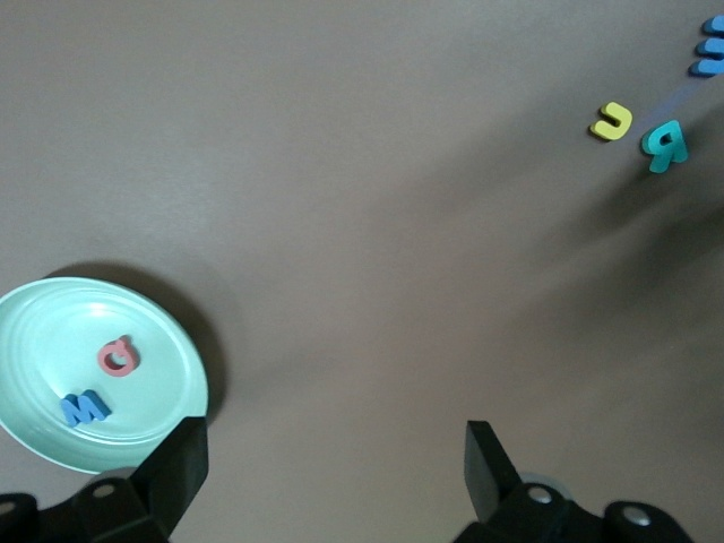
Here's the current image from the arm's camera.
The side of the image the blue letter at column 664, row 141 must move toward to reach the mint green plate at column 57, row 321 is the left.
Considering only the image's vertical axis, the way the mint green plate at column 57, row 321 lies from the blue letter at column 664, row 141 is down.
